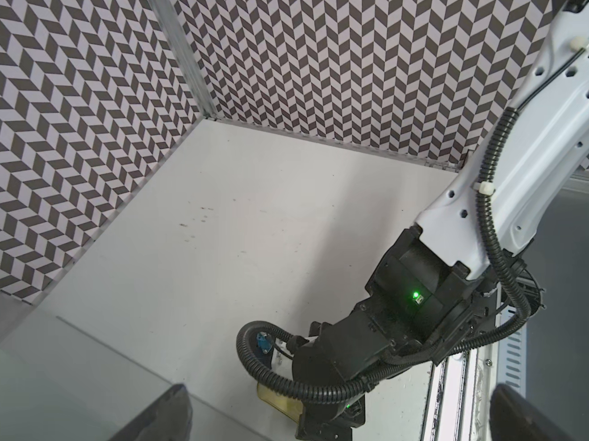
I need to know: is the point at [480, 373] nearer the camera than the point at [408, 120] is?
Yes.
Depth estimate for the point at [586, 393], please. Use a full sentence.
The point at [586, 393] lies at roughly 35.9 centimeters from the camera.
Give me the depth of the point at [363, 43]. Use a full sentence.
The point at [363, 43] appears at a camera distance of 60.8 centimeters.
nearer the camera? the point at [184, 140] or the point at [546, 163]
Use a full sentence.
In the depth comparison of the point at [184, 140] and the point at [546, 163], the closer one is the point at [546, 163].
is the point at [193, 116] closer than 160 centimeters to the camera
Yes.
